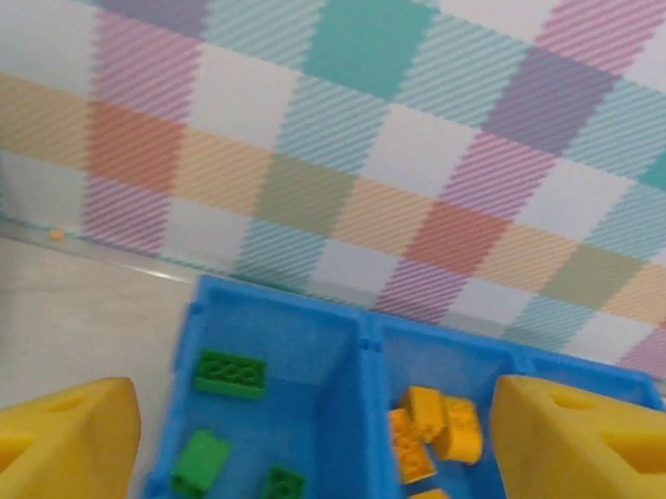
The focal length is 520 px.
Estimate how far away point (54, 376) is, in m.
0.446
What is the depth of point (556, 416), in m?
0.072
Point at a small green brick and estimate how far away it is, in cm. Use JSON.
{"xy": [225, 373], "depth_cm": 47.7}
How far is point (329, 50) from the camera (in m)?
0.440
